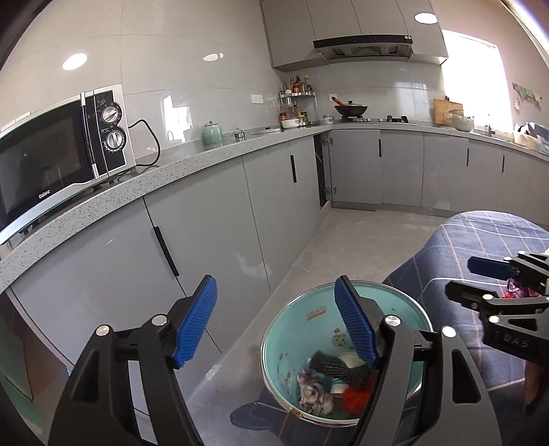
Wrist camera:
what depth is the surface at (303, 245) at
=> About 1.355 m
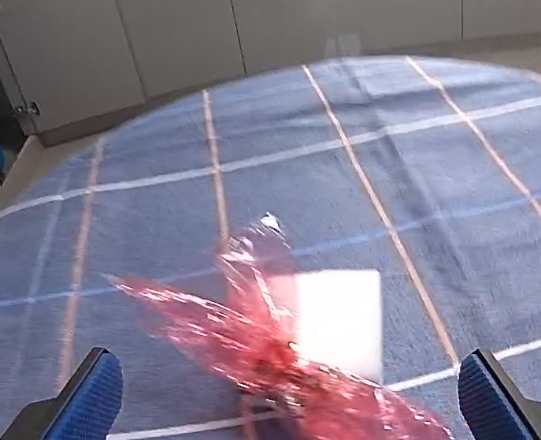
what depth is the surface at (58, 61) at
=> About 1.573 m
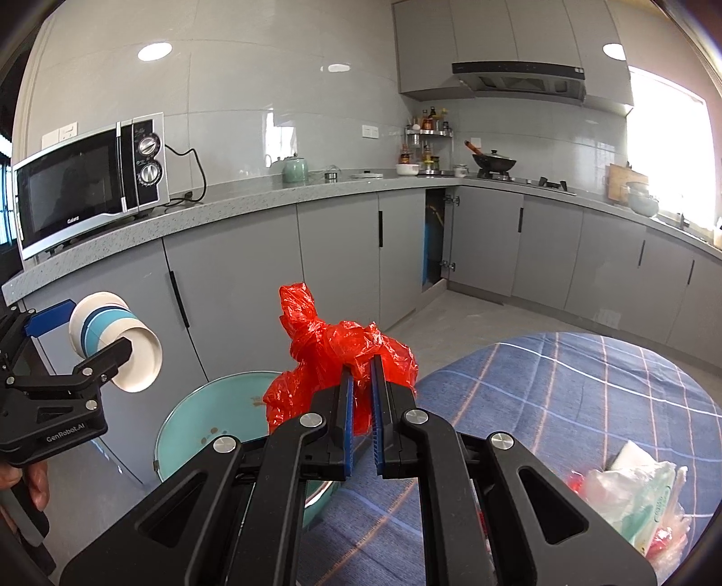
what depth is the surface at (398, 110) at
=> About 1.815 m
